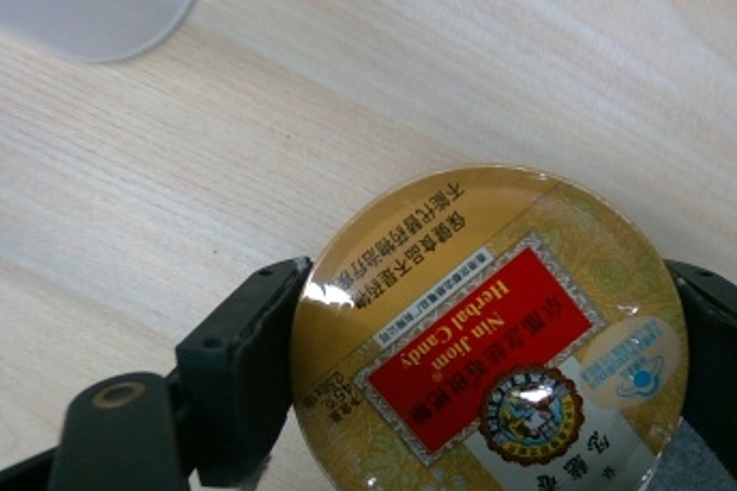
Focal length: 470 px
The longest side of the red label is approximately 3.1 cm.
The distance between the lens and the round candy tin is 6.9 cm.
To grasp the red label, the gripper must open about 1.2 cm.
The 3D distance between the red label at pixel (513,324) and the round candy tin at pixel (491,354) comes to 0.5 cm.
